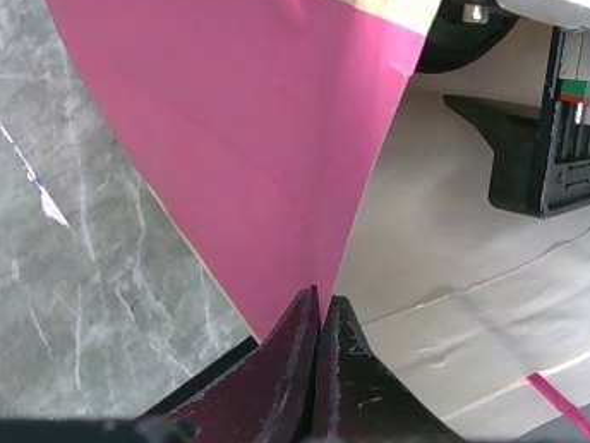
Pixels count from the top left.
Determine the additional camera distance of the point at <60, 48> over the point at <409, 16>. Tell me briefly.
Just about 25.5 cm.
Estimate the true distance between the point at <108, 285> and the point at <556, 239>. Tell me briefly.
Roughly 23.0 cm in a straight line.
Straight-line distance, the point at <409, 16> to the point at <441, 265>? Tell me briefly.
Somewhere around 14.2 cm.
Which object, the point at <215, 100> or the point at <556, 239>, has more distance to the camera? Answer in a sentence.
I'd go with the point at <556, 239>.
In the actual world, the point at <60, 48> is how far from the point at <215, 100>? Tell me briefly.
~23.2 cm
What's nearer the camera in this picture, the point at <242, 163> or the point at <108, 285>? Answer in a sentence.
The point at <242, 163> is nearer the lens.
